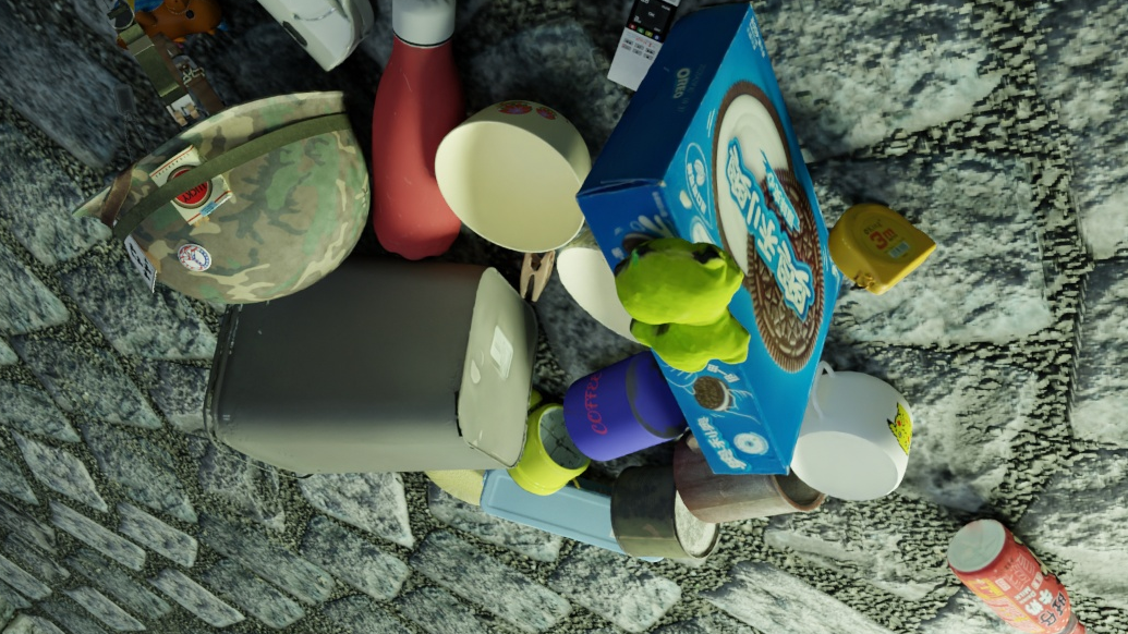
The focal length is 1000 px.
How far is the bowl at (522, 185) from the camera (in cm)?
74.5
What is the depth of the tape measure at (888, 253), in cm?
68.4
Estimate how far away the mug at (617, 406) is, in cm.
90.4
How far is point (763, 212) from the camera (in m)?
0.613
